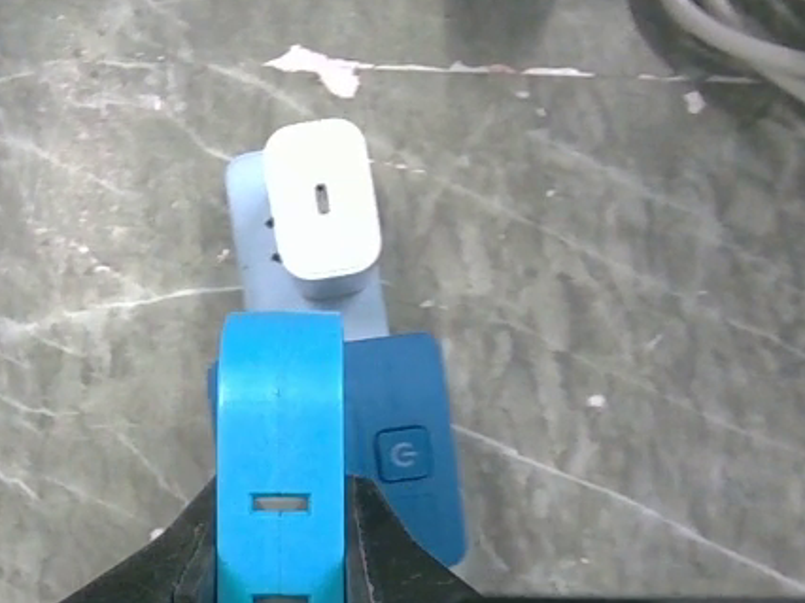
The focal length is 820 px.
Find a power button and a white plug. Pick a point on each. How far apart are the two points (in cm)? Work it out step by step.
Power button: pixel (399, 445), depth ≈ 20.2 cm
White plug: pixel (316, 152), depth ≈ 22.2 cm
Gap across the image ≈ 8.1 cm
Depth gap = 22.2 − 20.2 = 2.0 cm
Straight-line distance = √(gap across the image² + depth gap²) = √(8.1² + 2.0²) = 8.3 cm
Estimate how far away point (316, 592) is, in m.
0.107
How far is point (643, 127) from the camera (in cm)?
29.0
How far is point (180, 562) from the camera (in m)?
0.102
